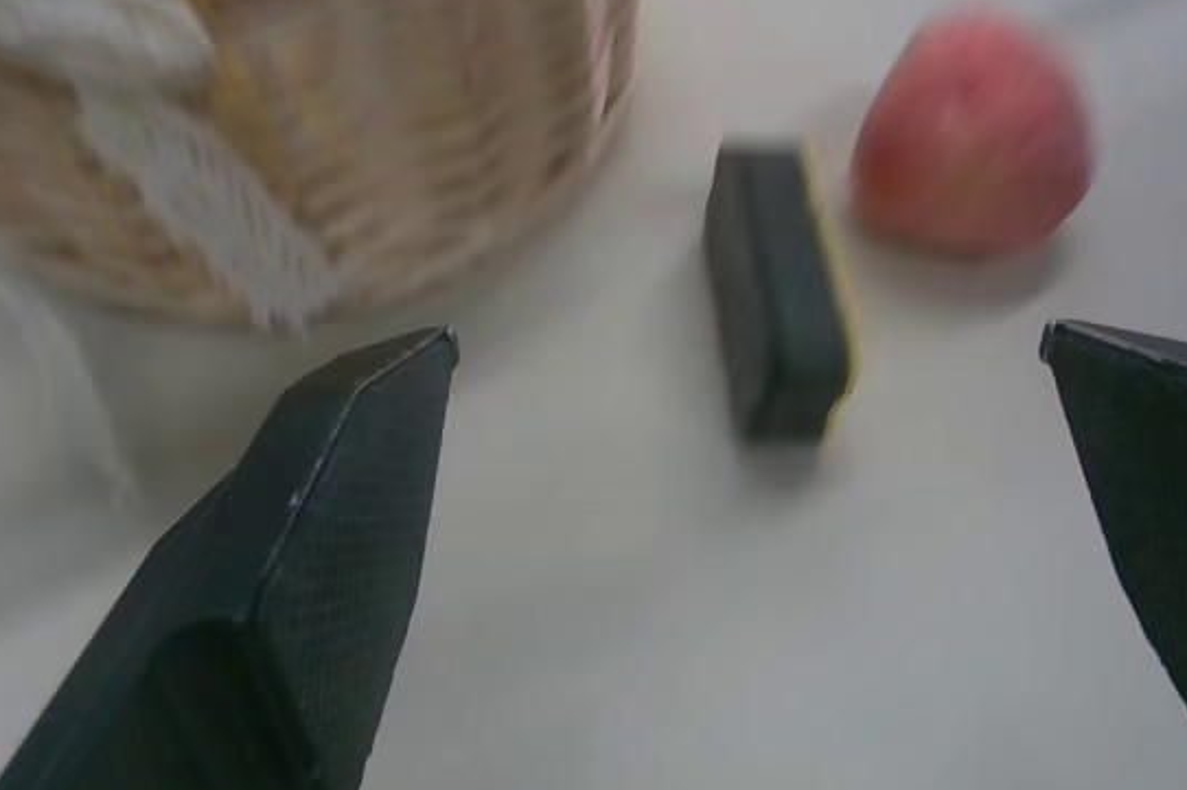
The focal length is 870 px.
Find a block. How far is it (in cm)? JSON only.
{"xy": [776, 292], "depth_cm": 18.7}
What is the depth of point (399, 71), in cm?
16.2
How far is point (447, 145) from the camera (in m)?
0.182
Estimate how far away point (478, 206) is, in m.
0.198
